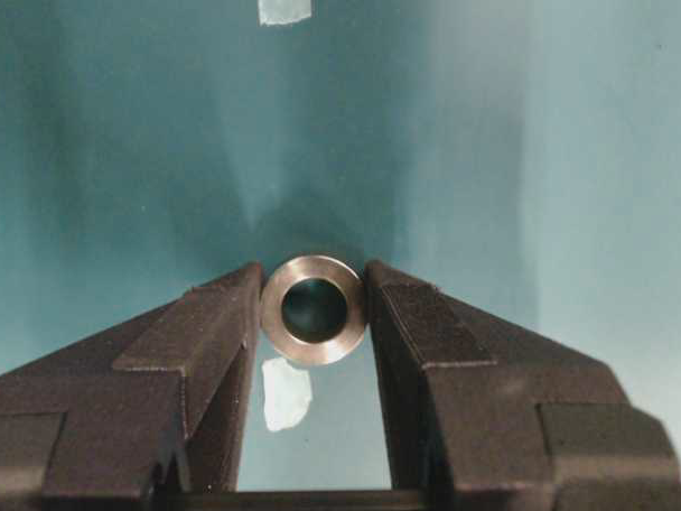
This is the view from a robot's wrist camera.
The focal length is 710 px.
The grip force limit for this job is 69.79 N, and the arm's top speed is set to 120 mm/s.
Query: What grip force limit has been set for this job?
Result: The grip force limit is set to 69.79 N.
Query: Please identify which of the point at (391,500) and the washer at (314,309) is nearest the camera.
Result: point at (391,500)
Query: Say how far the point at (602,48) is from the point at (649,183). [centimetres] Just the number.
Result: 3.0
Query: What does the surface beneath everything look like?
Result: It is a smooth, plain blue-green surface with lighter, paler areas toward the right.
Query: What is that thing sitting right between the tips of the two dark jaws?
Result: It is a round, shiny metal ring with a hole through its middle.
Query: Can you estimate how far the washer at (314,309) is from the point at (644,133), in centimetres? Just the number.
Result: 8.2
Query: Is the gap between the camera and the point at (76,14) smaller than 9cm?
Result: No.
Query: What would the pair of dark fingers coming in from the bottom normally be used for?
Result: They are normally used for gripping and holding objects so they can be picked up or moved.
